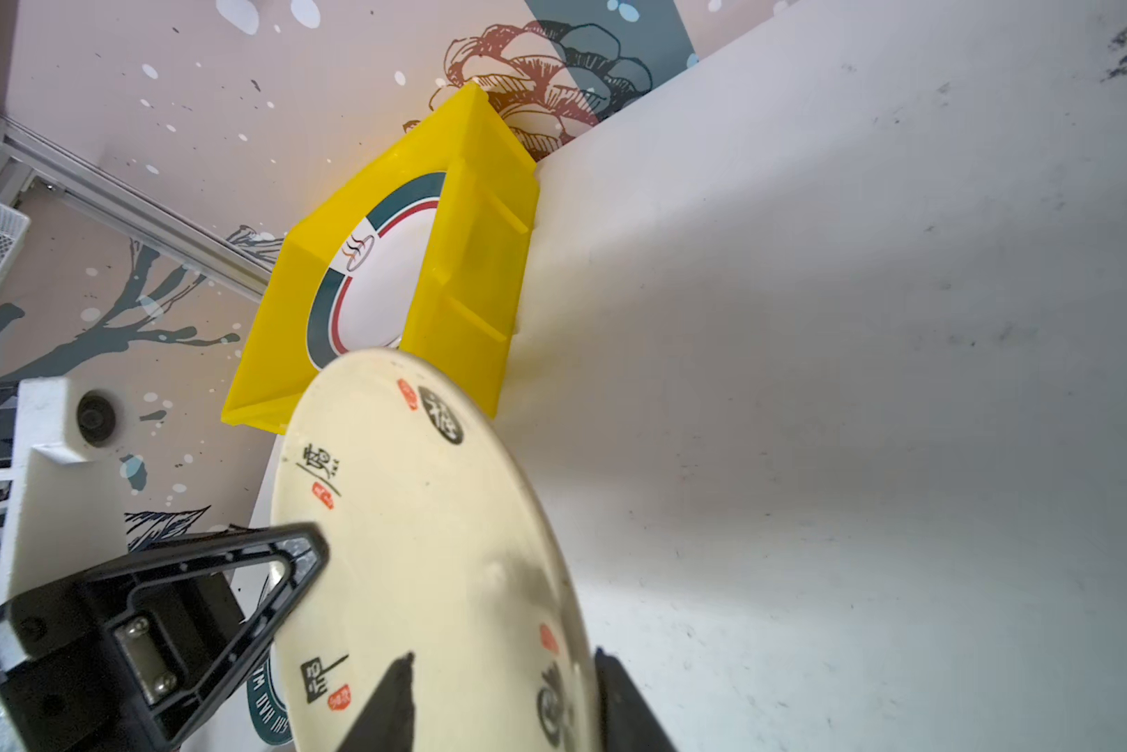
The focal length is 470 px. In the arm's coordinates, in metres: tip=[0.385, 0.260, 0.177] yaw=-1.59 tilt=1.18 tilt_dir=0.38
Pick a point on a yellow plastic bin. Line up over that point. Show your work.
Yellow plastic bin: pixel (451, 181)
Going straight down, the gripper lands at: (761, 697)
Offset right in the image: about -0.088 m
Offset up in the image: about 0.294 m
Image right, in the arm's axes = (cos(yaw), sin(yaw)) = (cos(-1.59), sin(-1.59)) = (-0.019, -1.000)
Image up, in the arm's axes = (-sin(yaw), cos(yaw)) = (1.000, -0.019)
Move = offset right * image right + offset up * image up = -0.088 * (-0.019, -1.000) + 0.294 * (1.000, -0.019) = (0.296, 0.082) m
New position = tip + move = (0.385, 0.260) + (0.296, 0.082) = (0.681, 0.342) m
Length of the move = sqrt(0.296^2 + 0.082^2) = 0.307 m
Lined up before the move (within 0.02 m)? 0.307 >= 0.02, so no
